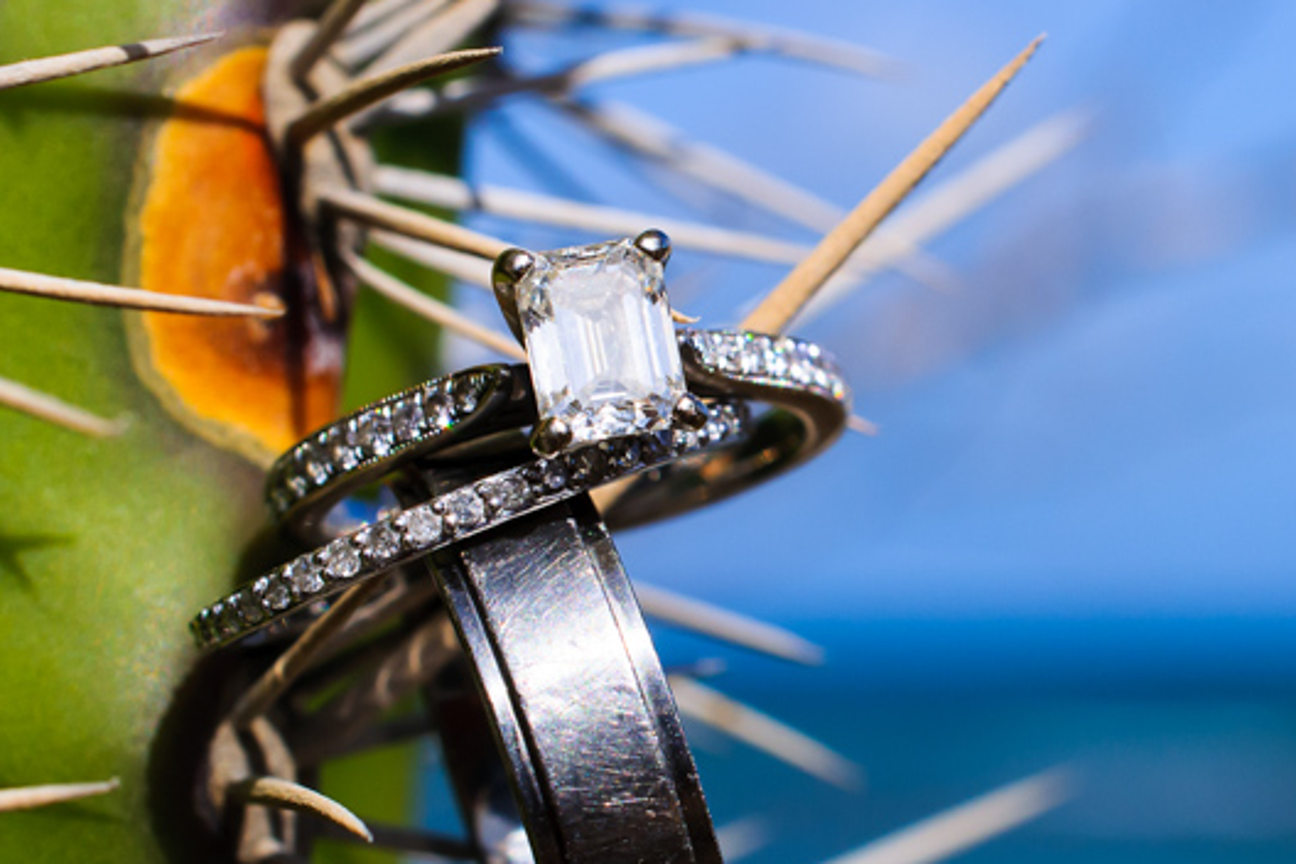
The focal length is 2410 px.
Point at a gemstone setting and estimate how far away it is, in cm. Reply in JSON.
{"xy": [600, 339], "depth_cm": 8.5}
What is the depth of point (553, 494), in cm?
8.6
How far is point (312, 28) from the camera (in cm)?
9.2
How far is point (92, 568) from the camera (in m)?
0.085
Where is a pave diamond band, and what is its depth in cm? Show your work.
Position in the image: (516, 408)
Opposite edges: (266, 477), (835, 364)
Size in the image = √((835 - 266)² + (477 - 364)²) = 580 px
Physical size ≈ 2.1 cm
Distance from the camera = focal length · physical size / size in the image = 2410 · 2.1 / 580 = 8.7 cm
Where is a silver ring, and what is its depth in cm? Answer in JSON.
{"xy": [590, 801], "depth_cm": 8.4}
